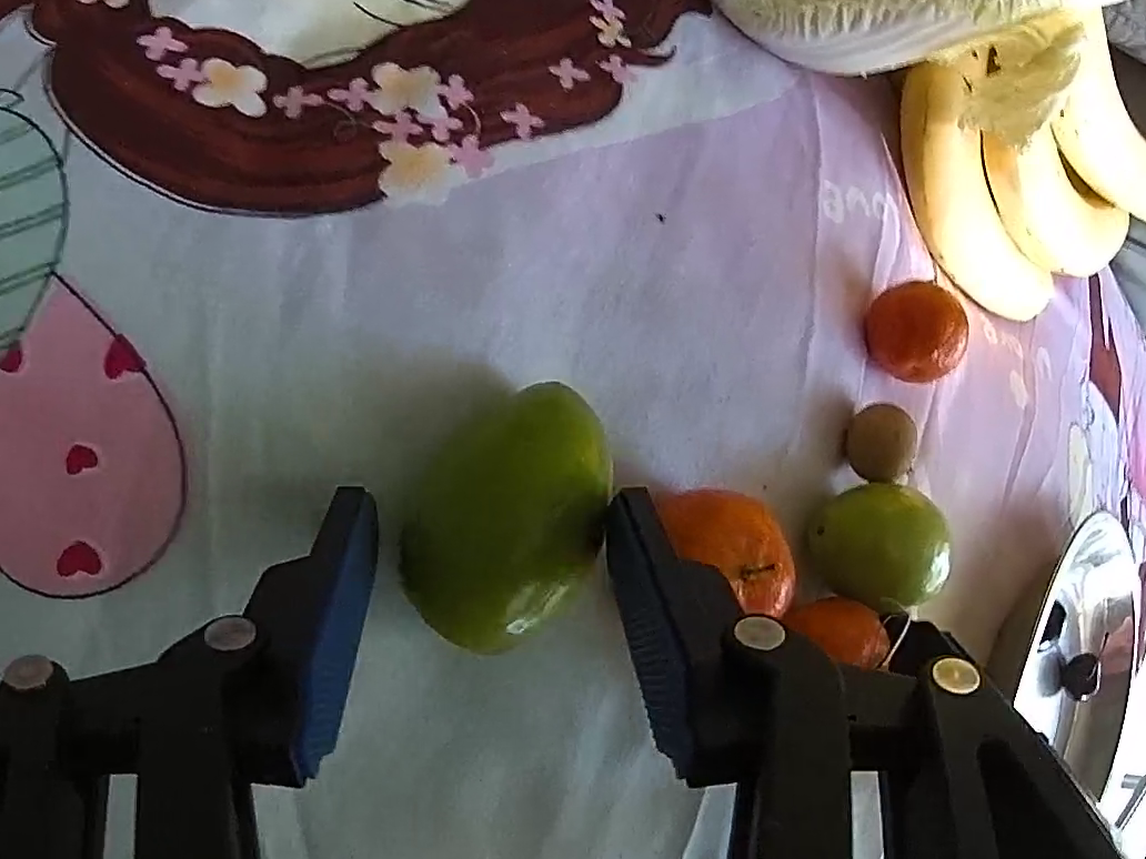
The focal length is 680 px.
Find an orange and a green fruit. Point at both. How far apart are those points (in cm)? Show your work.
Orange: at (732, 533), depth ≈ 13.3 cm
Green fruit: at (510, 503), depth ≈ 11.0 cm
Gap in the image plane ≈ 5.0 cm
Depth gap = 13.3 - 11.0 = 2.3 cm
Straight-line distance = sqrt(gap in the image plane^2 + depth gap^2) = sqrt(5.0^2 + 2.3^2) = 5.5 cm
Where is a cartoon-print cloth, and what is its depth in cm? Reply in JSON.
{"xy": [164, 52], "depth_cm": 13.4}
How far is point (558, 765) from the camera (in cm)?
13.2
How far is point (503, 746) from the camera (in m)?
0.128
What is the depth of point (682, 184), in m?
0.182
